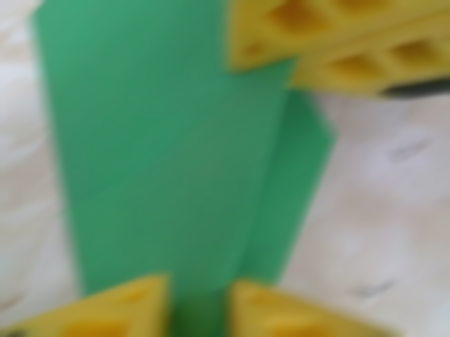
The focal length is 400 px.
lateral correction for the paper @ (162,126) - left
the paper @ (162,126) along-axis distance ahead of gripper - 0.04 meters
